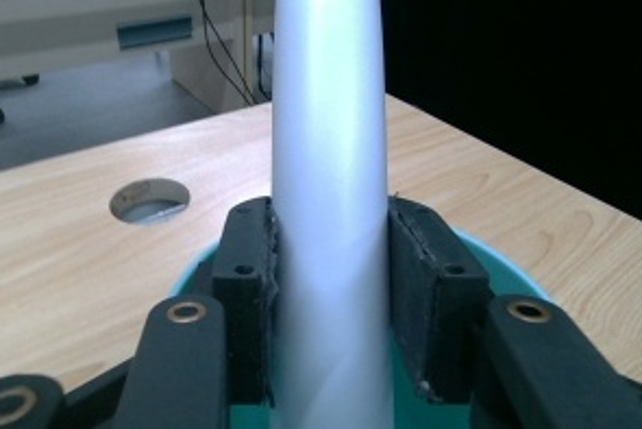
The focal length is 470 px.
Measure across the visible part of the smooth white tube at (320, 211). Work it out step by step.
True size: about 2.2 cm
Edge pixels: (277, 211), (386, 211)
Apparent size = 386 - 277 = 109 px
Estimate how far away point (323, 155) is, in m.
0.093
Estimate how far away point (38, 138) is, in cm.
151.0
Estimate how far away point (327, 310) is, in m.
0.089
